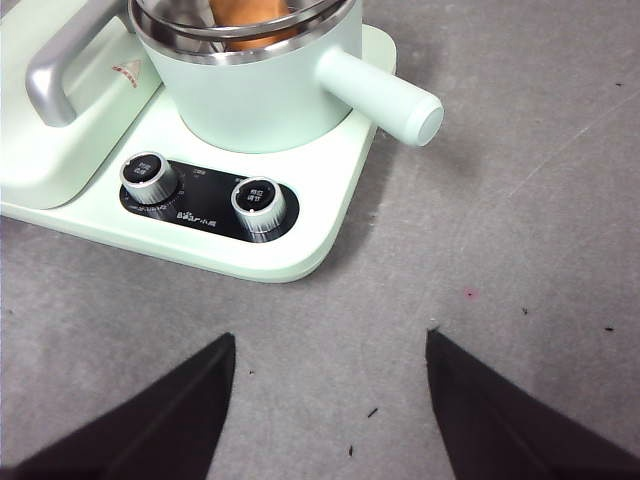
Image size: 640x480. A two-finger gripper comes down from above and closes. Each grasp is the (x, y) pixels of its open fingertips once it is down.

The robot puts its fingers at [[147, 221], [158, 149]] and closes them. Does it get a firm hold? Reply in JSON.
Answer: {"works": false, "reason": "blocked"}

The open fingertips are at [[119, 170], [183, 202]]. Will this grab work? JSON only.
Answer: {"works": true}

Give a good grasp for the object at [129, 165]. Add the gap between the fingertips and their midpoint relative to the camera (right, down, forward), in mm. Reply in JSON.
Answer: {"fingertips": [[130, 153], [170, 219]], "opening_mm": 77, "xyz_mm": [-128, -39, 325]}

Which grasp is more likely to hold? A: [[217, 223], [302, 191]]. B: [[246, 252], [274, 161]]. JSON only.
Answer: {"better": "A", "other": "blocked"}

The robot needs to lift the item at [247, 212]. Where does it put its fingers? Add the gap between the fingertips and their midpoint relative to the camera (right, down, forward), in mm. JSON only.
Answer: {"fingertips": [[223, 222], [299, 196]], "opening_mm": 54, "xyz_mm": [-45, -20, 306]}

